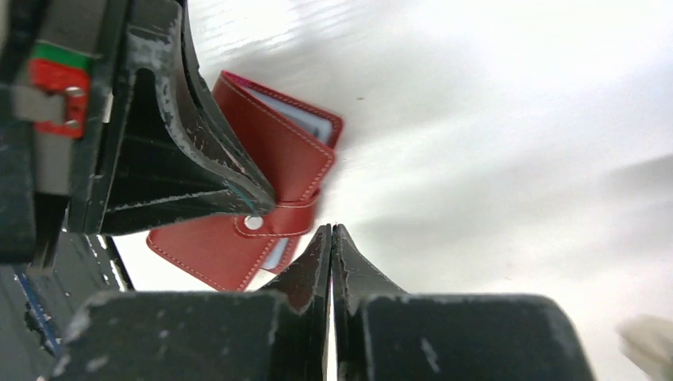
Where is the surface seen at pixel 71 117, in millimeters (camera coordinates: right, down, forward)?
(-54, -15, 69)

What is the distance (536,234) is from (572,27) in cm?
11.8

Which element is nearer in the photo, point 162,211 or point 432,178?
point 162,211

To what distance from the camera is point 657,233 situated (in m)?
0.208

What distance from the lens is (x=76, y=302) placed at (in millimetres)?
224

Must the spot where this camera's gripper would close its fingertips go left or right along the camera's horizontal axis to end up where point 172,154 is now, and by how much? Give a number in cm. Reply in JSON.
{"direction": "left", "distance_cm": 5.7}

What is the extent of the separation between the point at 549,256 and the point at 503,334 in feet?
0.718

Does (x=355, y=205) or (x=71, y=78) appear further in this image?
(x=355, y=205)

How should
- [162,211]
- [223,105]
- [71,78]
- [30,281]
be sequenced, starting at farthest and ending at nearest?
[30,281], [223,105], [162,211], [71,78]

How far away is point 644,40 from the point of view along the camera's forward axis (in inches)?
7.28

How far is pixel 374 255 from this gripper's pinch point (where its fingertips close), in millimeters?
74

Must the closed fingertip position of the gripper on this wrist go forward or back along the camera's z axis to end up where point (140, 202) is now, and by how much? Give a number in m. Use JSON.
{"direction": "back", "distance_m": 0.018}

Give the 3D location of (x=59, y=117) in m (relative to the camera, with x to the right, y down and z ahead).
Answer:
(-0.054, -0.015, 0.067)

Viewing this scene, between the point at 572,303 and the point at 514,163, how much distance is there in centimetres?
10.2

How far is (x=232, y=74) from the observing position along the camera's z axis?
0.180 meters

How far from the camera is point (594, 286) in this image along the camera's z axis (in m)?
0.217

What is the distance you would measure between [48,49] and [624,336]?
316mm

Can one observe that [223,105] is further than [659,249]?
No

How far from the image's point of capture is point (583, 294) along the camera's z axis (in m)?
0.218

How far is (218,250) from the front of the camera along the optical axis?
19.4 cm

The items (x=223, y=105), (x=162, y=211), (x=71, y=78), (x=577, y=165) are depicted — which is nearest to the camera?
(x=71, y=78)

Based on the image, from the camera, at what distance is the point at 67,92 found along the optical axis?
0.065m

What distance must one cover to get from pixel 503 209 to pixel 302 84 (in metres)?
0.141

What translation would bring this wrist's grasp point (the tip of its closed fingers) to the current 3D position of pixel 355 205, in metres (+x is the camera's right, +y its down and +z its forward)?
(0.014, -0.009, 0.059)

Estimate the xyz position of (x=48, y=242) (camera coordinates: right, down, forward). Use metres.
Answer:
(-0.097, 0.017, 0.115)

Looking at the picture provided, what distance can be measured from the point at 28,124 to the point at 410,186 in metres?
0.174

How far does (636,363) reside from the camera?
0.749ft
